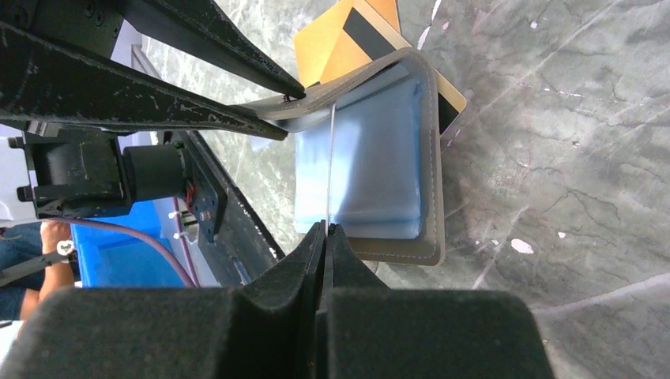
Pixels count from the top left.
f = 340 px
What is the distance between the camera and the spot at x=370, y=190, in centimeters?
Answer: 16.4
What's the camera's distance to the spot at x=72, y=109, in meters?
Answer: 0.090
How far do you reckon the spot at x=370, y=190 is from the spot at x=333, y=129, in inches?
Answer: 1.4
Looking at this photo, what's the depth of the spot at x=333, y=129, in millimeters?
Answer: 174
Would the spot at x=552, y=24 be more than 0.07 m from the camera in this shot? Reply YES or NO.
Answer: YES.
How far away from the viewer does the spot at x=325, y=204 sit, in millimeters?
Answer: 187
